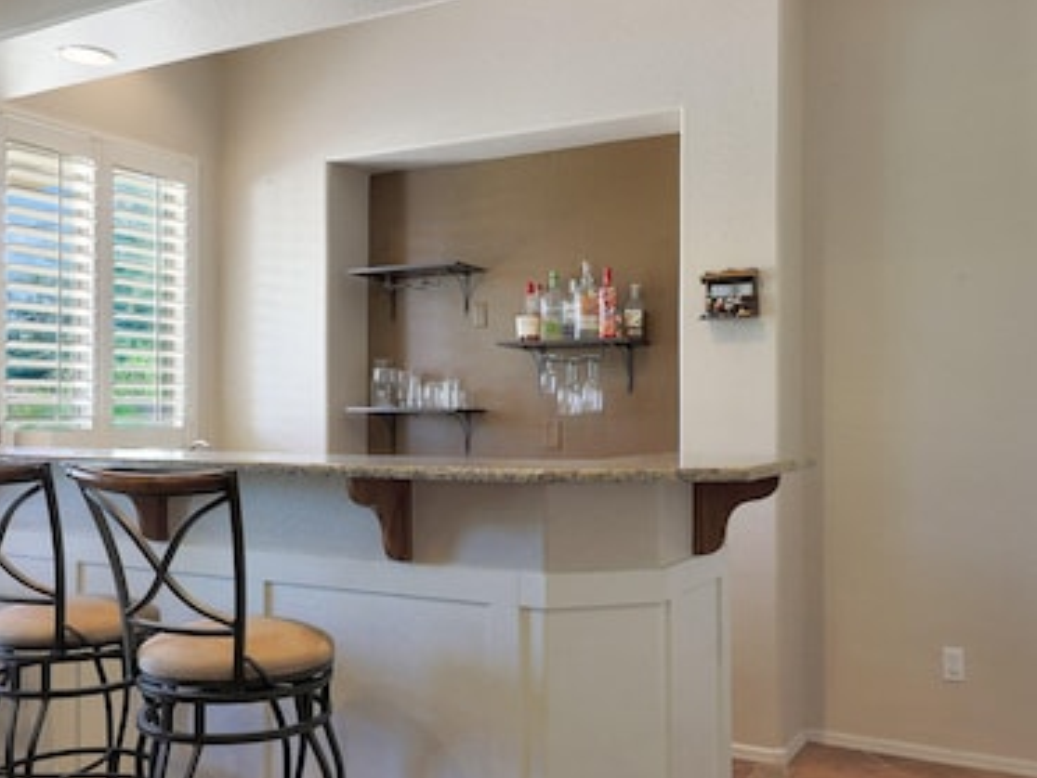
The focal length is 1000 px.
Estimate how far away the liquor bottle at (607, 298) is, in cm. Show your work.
Edge pixels: (607, 266), (610, 339)
Actual size ≈ 30.1 cm
Size in pixels = √((610 - 607)² + (339 - 266)²) = 73 px
Distance = focal length × actual size / size in pixels = 1000 × 30.1 / 73 = 412.3 cm
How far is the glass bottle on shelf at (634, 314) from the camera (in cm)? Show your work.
Edge pixels: (634, 282), (634, 340)
Actual size ≈ 23.9 cm
Size in pixels = 340 - 282 = 58 px
Distance = focal length × actual size / size in pixels = 1000 × 23.9 / 58 = 412.1 cm
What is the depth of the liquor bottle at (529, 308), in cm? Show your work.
Edge pixels: (528, 279), (528, 342)
Actual size ≈ 26.8 cm
Size in pixels = 342 - 279 = 63 px
Distance = focal length × actual size / size in pixels = 1000 × 26.8 / 63 = 425.4 cm
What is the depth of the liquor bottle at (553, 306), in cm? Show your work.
Edge pixels: (553, 270), (553, 341)
Actual size ≈ 30.3 cm
Size in pixels = 341 - 270 = 71 px
Distance = focal length × actual size / size in pixels = 1000 × 30.3 / 71 = 426.8 cm
